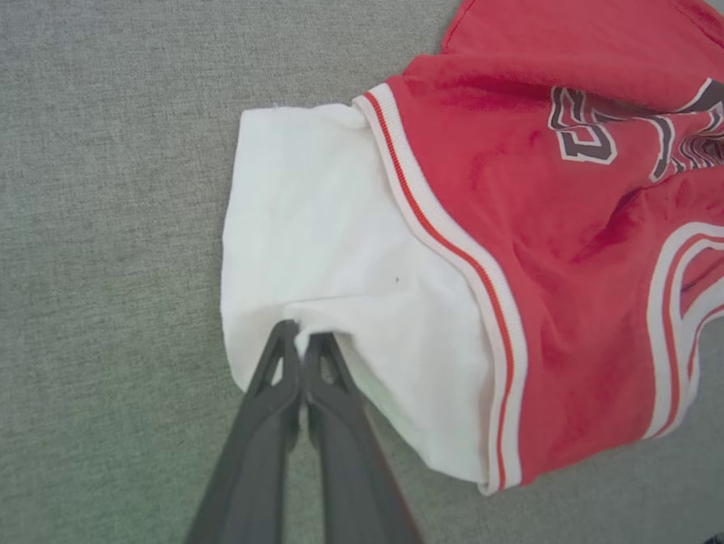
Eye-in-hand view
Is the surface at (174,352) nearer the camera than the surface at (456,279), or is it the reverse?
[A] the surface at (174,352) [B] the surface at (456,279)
A
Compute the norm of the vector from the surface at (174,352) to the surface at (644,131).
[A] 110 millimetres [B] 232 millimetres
B
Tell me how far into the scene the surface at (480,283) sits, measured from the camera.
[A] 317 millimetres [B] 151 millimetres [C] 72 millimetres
B
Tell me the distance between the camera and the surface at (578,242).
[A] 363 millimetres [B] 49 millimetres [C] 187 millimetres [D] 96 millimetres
C
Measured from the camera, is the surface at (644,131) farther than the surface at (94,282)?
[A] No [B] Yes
B
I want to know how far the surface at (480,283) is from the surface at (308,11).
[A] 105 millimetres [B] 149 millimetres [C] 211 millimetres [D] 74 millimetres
B
